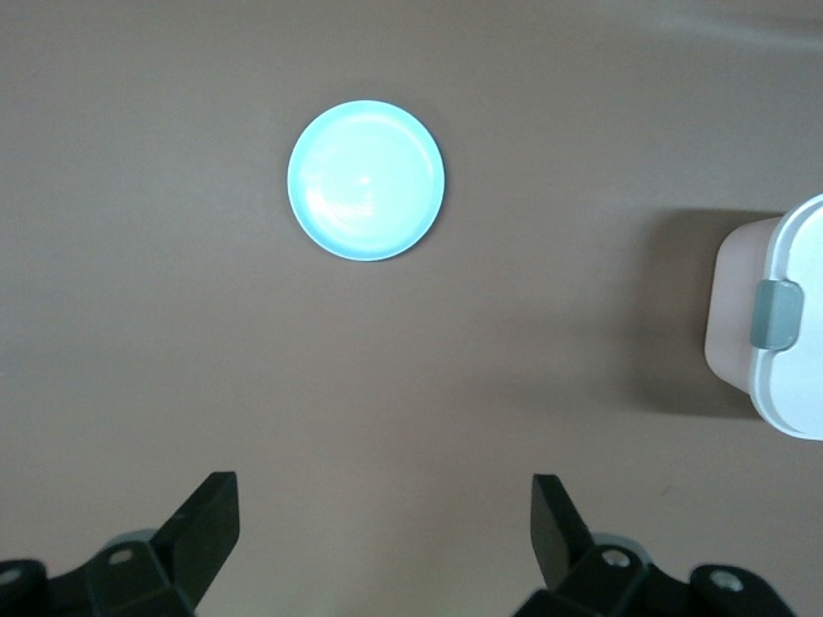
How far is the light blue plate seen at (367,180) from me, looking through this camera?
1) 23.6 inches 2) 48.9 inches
1) 23.6 inches
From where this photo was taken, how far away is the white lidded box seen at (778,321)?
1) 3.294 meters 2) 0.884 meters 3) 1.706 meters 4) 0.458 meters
4) 0.458 meters
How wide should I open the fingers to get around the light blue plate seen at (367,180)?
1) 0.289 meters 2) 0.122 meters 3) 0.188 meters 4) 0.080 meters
3) 0.188 meters
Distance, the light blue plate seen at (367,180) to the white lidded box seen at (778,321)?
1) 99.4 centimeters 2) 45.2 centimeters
2) 45.2 centimeters
